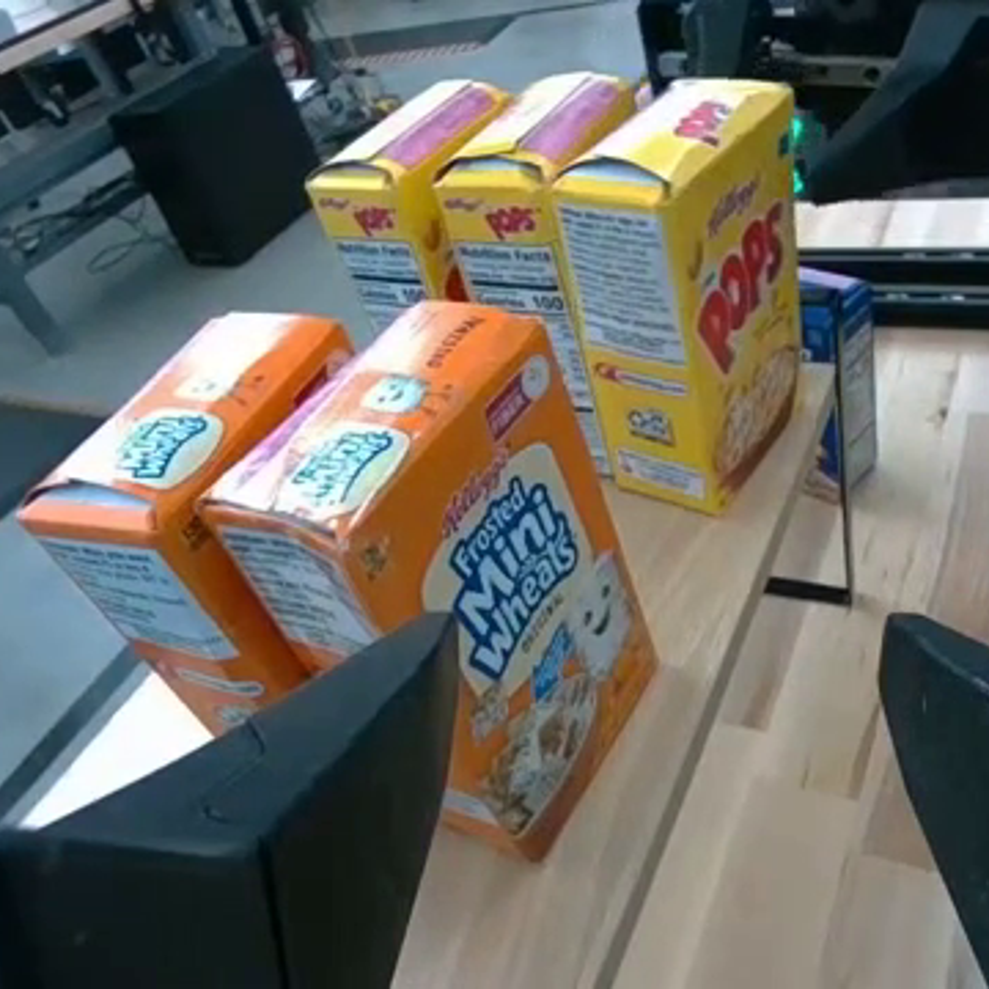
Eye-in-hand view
tool tip to the orange boxes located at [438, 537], distance please
In millimeters, please. No need to be exact.
Answer:
79 millimetres
